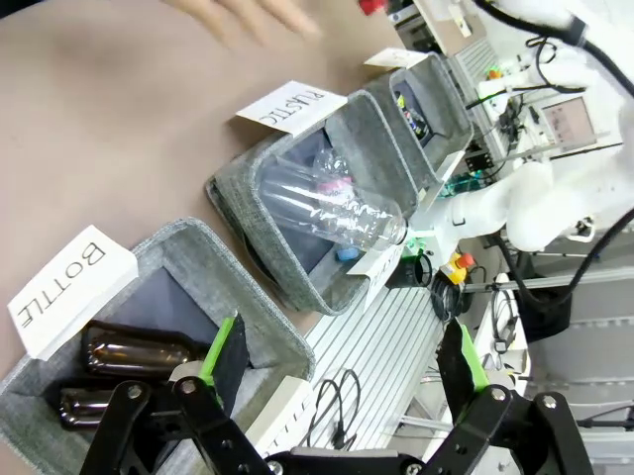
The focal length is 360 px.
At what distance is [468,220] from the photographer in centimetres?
81.4

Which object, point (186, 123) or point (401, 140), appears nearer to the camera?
point (186, 123)

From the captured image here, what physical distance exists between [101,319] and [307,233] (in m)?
0.304

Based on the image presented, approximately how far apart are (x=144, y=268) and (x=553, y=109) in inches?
106.31

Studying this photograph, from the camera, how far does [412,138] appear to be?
600 mm

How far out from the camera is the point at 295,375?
38.3 centimetres

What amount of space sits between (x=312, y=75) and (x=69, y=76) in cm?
40.0

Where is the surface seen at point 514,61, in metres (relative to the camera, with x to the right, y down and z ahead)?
(1.434, -1.318, 2.106)

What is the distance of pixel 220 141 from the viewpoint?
1.493 ft

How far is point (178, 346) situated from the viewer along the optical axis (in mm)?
331

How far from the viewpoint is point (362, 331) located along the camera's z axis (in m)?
0.800

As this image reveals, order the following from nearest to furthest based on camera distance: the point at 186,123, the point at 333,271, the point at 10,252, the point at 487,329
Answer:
the point at 10,252 < the point at 186,123 < the point at 333,271 < the point at 487,329

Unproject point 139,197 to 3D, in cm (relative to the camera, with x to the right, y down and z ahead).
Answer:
(-20.4, -5.2, 37.5)

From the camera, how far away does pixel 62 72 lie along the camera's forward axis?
0.312 metres

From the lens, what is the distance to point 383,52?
0.694 meters

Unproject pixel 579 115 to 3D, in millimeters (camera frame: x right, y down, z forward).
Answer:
(1830, -893, 1928)

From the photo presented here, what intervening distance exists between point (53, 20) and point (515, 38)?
280.8 cm

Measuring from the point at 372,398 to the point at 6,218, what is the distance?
0.802 metres

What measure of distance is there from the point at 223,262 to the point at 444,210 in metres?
0.651

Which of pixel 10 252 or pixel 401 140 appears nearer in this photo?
pixel 10 252

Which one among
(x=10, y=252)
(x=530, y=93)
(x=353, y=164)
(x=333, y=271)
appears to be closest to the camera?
(x=10, y=252)

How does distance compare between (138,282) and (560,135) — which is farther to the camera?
(560,135)

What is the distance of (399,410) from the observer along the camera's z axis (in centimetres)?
86.4
